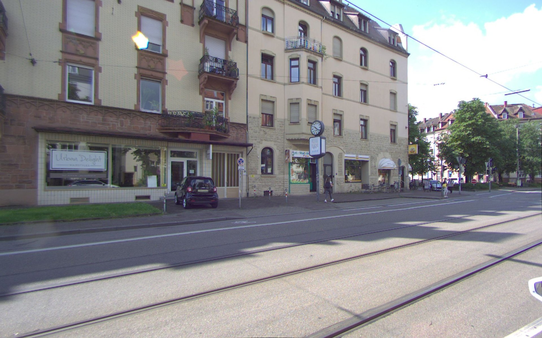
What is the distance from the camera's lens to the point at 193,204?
14.1 m

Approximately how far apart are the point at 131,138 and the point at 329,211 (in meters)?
11.6

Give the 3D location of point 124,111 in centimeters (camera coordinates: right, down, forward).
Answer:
(-834, -319, 1557)

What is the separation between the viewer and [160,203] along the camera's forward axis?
46.6 feet

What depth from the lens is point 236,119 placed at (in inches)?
774

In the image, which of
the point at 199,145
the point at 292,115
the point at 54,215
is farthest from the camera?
the point at 292,115

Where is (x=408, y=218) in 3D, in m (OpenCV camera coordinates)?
(5.01, 1.68, 10.25)

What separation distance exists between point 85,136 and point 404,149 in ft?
99.1

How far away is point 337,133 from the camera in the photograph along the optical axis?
2544 centimetres

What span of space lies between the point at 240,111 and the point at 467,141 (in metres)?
38.1

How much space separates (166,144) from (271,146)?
7712 mm

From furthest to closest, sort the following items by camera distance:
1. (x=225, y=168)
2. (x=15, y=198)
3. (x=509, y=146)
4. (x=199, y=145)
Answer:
(x=509, y=146) → (x=225, y=168) → (x=199, y=145) → (x=15, y=198)

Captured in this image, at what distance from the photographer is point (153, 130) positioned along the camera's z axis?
53.9ft

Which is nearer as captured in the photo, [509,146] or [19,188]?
[19,188]

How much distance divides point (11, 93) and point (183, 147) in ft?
27.6

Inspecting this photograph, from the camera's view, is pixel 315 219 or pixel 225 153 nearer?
pixel 315 219

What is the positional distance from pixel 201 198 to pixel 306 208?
5437 millimetres

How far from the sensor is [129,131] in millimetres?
15761

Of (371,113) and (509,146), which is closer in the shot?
(371,113)

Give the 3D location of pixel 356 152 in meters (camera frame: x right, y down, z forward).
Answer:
(8.05, -1.74, 26.92)

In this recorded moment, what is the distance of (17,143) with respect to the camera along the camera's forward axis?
13.1 metres

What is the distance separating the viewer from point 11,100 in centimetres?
1295

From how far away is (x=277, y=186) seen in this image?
21501 mm
